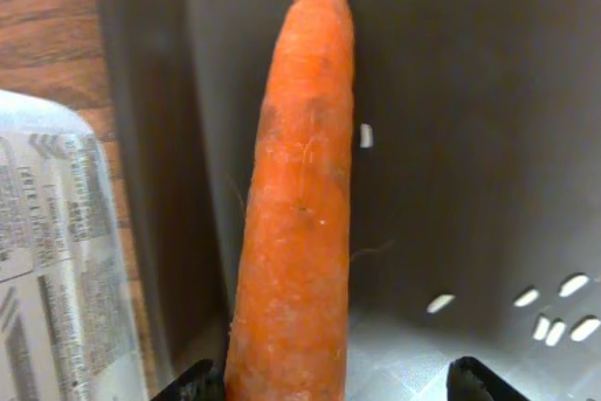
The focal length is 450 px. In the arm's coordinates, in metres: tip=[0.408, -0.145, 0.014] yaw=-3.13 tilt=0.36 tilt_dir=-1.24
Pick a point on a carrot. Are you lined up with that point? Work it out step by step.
Carrot: at (286, 352)
Spot straight below the gripper: (332, 380)
Offset right in the image ≈ -0.007 m
Offset up in the image ≈ 0.010 m
Image right, in the arm's axes = (cos(yaw), sin(yaw)) = (cos(-3.13), sin(-3.13)) = (-1.000, -0.012)
Image up, in the arm's axes = (-sin(yaw), cos(yaw)) = (0.012, -1.000)
Move = offset right × image right + offset up × image up = -0.007 × (-1.000, -0.012) + 0.010 × (0.012, -1.000) = (0.007, -0.010) m
Goal = tip + move = (0.408, -0.145) + (0.007, -0.010) = (0.415, -0.155) m
Distance to move = √(0.007² + (-0.010)²) = 0.012 m
Lined up (within 0.02 m)? 0.012 < 0.02, so yes
